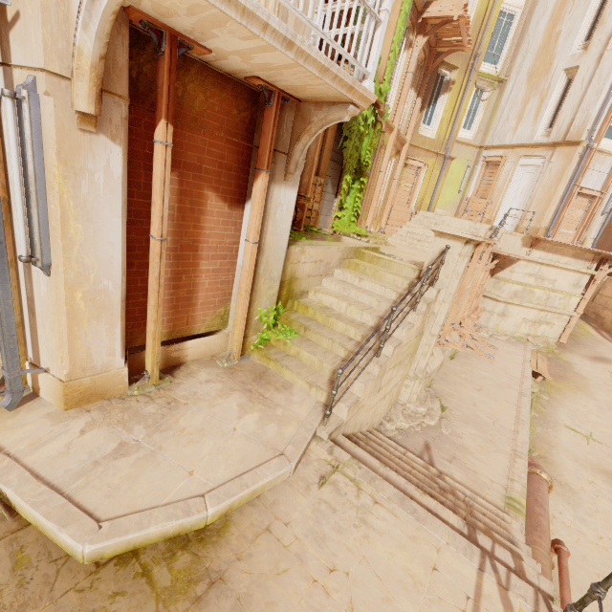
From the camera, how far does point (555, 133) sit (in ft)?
52.1

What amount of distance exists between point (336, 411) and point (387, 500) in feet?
4.69

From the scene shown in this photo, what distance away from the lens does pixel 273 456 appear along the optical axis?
3855 mm

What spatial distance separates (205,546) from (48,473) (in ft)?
5.72

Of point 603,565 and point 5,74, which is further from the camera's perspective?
point 603,565

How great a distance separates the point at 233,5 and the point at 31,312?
3.86m

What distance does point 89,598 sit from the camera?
7.96ft

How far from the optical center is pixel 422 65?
14250mm

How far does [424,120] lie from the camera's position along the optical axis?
16094mm

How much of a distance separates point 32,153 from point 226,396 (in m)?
3.62

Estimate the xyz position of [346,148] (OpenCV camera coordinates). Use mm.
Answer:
(1405, -5438, 10578)

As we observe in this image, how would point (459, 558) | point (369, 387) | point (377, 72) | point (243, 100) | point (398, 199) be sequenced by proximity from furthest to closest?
point (398, 199)
point (377, 72)
point (369, 387)
point (243, 100)
point (459, 558)

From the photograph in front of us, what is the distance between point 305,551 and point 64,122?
4753 millimetres

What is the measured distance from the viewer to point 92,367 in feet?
12.8

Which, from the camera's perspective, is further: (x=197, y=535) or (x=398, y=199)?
(x=398, y=199)

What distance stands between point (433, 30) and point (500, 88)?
31.0 ft

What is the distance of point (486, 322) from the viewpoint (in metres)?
15.8

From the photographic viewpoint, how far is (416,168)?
16.5 metres

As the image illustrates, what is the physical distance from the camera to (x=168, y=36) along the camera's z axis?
10.1 ft

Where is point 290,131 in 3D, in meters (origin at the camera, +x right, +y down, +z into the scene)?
(-0.24, -2.69, 4.72)

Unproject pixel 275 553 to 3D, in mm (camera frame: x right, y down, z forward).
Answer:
(-296, 2428, 3006)

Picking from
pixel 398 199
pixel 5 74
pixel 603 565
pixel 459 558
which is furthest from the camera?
pixel 398 199

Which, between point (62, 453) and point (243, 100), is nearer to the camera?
point (62, 453)
